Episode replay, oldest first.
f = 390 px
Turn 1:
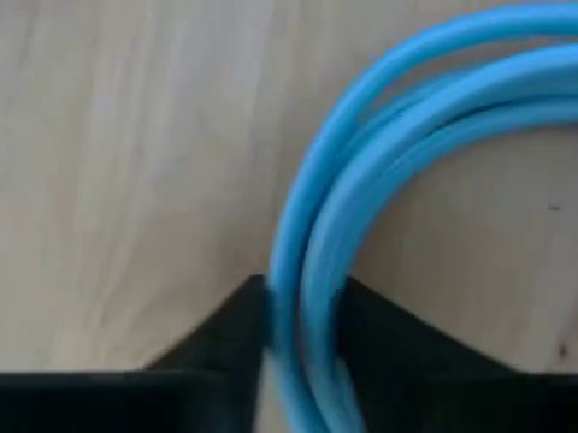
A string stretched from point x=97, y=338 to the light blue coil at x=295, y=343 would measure six centimetres.
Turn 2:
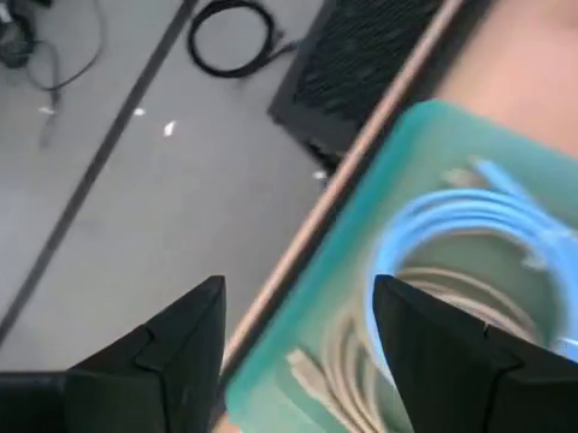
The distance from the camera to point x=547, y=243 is twenty-three centimetres.
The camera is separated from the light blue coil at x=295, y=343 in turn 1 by nine centimetres.
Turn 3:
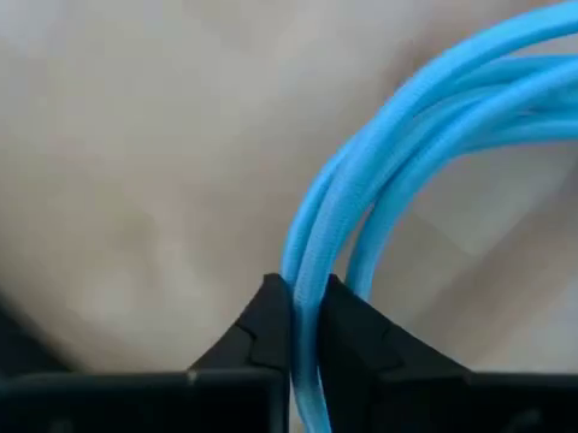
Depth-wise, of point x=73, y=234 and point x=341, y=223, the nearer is point x=341, y=223.
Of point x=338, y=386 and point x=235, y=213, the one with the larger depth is point x=235, y=213.
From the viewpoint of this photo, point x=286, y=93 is thirteen centimetres away.
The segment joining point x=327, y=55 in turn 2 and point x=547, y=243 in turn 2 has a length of fifty-two centimetres.
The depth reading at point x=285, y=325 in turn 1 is nine centimetres.
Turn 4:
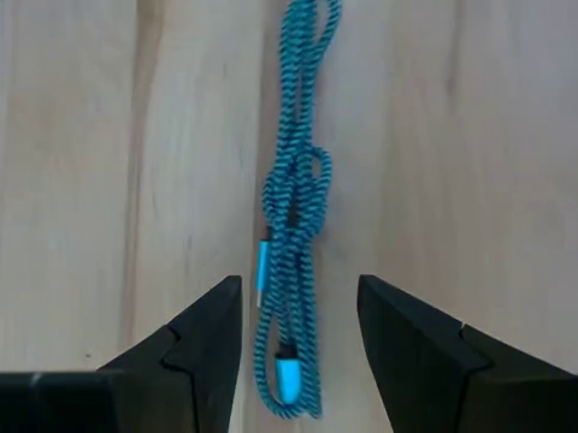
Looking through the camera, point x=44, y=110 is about fourteen centimetres away.
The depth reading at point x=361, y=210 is fourteen centimetres.
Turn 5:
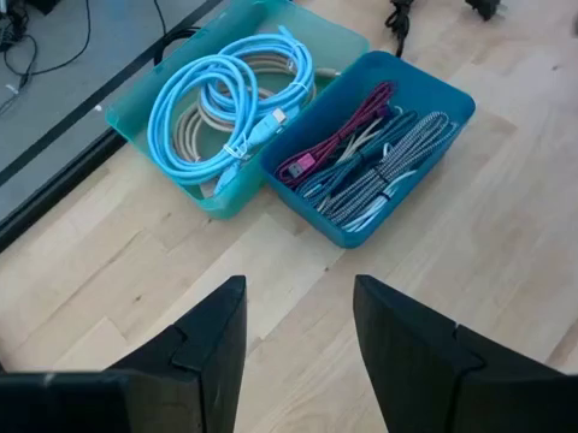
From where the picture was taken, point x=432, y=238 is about thirty-nine centimetres away.
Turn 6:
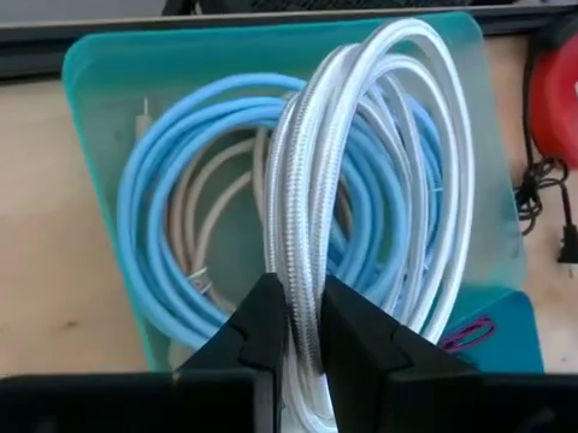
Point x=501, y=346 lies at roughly thirty-one centimetres from the camera.
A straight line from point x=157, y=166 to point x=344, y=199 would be ten centimetres long.
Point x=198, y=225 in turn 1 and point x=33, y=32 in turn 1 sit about six centimetres from each other.
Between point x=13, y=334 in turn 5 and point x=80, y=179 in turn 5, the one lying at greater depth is point x=80, y=179 in turn 5.
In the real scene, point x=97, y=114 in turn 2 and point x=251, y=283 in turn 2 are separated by one hundred centimetres, point to point.
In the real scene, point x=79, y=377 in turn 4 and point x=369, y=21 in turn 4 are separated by fifteen centimetres, point to point.
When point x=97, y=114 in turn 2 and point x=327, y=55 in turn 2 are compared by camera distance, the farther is point x=97, y=114 in turn 2.
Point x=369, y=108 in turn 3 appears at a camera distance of twelve centimetres.
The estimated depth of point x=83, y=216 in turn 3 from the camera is fourteen centimetres.
